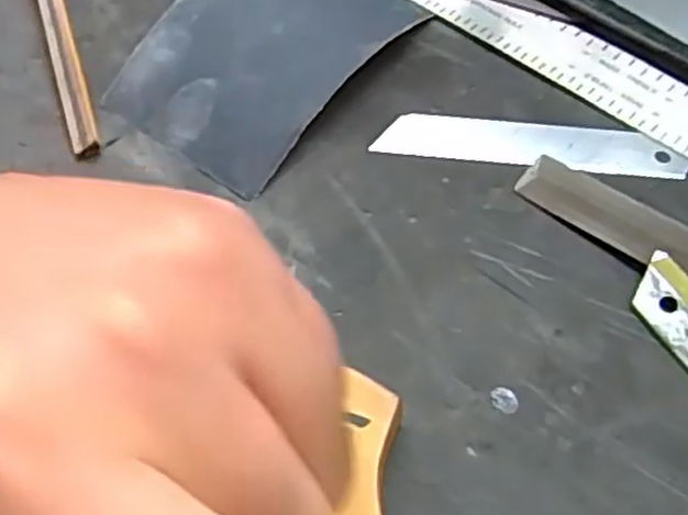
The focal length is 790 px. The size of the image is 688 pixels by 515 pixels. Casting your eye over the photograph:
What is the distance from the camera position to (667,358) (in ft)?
0.703

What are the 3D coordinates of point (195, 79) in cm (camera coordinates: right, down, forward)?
(-5.0, -6.0, 26.5)

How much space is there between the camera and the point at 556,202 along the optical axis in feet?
0.792

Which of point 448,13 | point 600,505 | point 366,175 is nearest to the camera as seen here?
point 600,505

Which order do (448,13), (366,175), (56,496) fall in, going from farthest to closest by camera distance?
1. (448,13)
2. (366,175)
3. (56,496)

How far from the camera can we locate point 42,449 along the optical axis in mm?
102

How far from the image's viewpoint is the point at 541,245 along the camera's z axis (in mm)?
236

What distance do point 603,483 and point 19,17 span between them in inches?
10.33

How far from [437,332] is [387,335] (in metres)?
0.014

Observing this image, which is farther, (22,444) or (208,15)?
(208,15)

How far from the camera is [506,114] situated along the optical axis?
26.5 cm

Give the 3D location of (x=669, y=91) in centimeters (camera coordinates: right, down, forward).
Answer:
(11.1, -5.6, 26.6)

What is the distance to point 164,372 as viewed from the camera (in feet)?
0.386

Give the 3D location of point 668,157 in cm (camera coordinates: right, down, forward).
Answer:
(10.5, -3.2, 25.2)

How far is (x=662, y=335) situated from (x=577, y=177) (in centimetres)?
5.6

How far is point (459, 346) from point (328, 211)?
2.35 inches

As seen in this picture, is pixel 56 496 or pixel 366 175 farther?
pixel 366 175

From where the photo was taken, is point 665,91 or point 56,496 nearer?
point 56,496

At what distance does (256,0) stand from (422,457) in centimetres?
16.6

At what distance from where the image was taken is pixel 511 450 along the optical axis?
0.203 m

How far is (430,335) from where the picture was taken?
222 millimetres

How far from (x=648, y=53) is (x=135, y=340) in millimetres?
224

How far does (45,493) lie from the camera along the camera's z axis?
0.100 m
